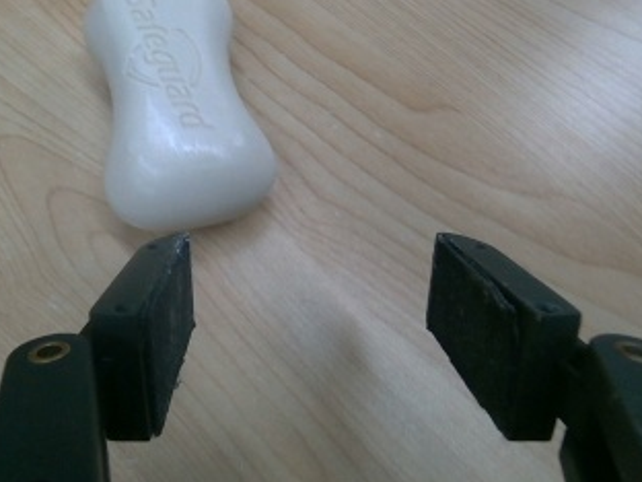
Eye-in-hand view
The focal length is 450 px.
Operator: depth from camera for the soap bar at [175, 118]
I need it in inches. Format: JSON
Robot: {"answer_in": 4.9}
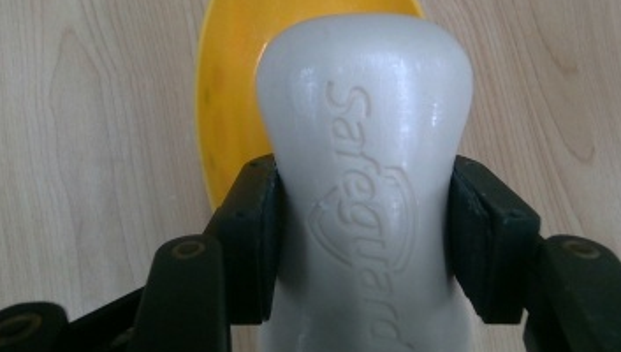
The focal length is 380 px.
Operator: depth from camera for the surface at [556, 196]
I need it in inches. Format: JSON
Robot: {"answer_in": 6.7}
